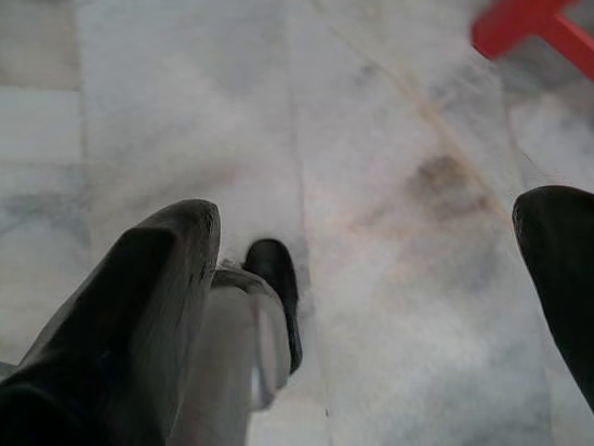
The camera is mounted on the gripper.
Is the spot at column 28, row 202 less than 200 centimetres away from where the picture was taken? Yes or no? yes
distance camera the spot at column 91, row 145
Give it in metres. ~0.652 metres
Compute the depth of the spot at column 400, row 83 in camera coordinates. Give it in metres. ~0.649 metres
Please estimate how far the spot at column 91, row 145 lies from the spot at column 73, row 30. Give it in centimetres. ~18.1 centimetres
